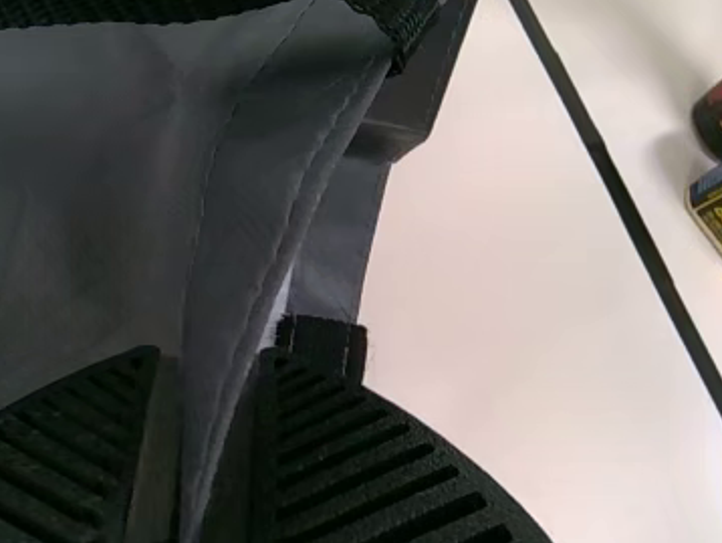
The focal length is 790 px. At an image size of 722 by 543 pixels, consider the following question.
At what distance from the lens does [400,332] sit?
0.41 meters

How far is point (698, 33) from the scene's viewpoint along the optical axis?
64.7cm

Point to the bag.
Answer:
(23, 214)

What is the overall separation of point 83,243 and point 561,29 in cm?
43.7

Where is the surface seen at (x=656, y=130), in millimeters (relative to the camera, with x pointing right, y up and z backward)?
(203, 97, -577)

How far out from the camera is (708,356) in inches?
20.41

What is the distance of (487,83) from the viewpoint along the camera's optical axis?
20.19 inches

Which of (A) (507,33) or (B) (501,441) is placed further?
(A) (507,33)

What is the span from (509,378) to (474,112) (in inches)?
6.61

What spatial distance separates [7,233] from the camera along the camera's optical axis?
8.54 inches

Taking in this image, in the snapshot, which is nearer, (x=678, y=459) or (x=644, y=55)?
(x=678, y=459)

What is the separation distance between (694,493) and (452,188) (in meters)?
0.22

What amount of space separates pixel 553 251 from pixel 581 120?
11.0 cm

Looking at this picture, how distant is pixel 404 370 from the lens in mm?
405

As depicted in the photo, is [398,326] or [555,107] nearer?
[398,326]

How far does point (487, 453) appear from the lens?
1.347 ft

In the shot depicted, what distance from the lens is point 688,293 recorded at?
53.1 centimetres

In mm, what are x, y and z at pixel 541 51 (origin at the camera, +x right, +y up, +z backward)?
(119, 147, -550)
